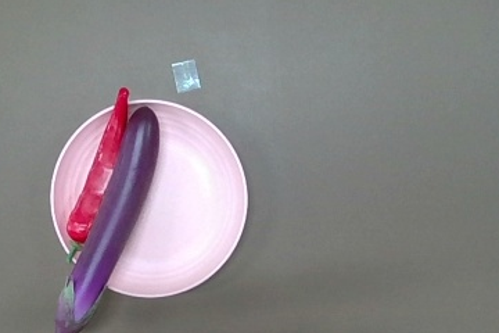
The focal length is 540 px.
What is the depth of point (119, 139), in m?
0.53
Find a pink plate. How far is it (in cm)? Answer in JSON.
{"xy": [185, 236], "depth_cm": 55.3}
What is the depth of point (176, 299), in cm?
56.9
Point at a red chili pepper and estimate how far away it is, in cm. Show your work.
Location: (81, 219)
Edge pixels: (73, 240), (128, 100)
Apparent span = √((128 - 73)² + (240 - 100)²) = 150 px
True span ≈ 14.8 cm
Distance = focal length · true span / apparent span = 540 · 14.8 / 150 = 53.3 cm
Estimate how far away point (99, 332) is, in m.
0.58
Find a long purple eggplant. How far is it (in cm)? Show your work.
Location: (136, 163)
Edge pixels: (93, 226), (126, 239)
Apparent span = √((126 - 93)² + (239 - 226)²) = 35 px
True span ≈ 3.4 cm
Distance = focal length · true span / apparent span = 540 · 3.4 / 35 = 52.5 cm
